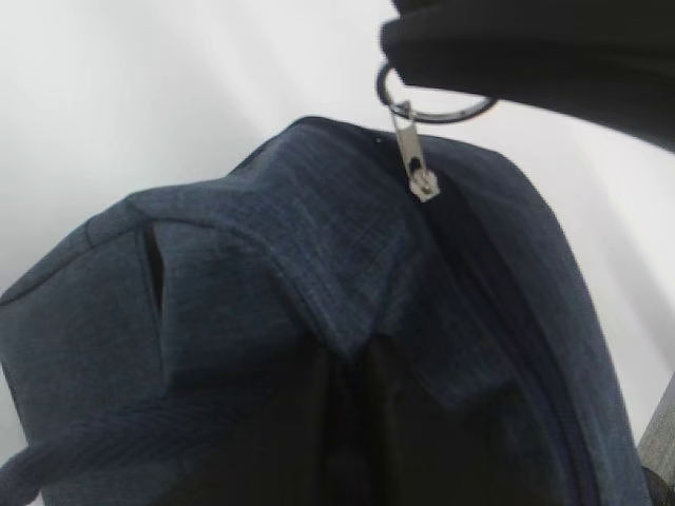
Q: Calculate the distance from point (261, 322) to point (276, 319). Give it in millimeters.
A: 3
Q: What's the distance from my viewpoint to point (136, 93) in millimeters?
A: 293
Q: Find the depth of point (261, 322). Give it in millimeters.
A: 109
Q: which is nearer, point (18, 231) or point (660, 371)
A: point (18, 231)
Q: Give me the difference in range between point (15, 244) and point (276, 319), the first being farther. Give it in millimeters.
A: 135
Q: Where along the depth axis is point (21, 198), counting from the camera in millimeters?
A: 249
